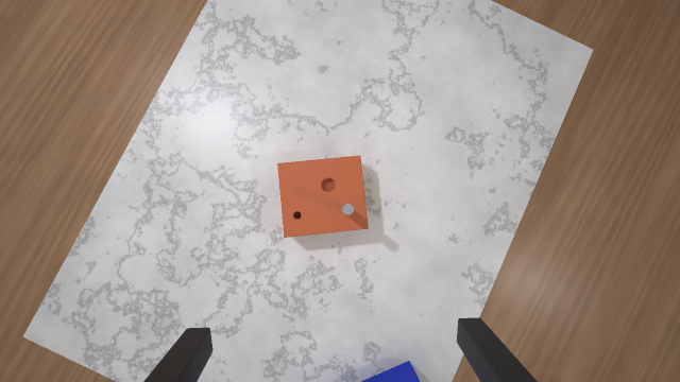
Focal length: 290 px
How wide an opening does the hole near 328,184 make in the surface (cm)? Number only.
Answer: 1.2
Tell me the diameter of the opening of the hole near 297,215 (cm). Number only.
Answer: 0.6
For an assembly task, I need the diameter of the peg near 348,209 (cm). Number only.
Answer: 0.8
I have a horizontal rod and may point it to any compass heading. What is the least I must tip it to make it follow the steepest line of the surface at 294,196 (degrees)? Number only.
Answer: 0
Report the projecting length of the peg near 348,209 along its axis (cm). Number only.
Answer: 3.7
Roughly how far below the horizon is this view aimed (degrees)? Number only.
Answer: 86
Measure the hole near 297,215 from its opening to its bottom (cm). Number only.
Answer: 1.1
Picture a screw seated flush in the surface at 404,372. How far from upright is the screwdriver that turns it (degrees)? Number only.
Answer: 90
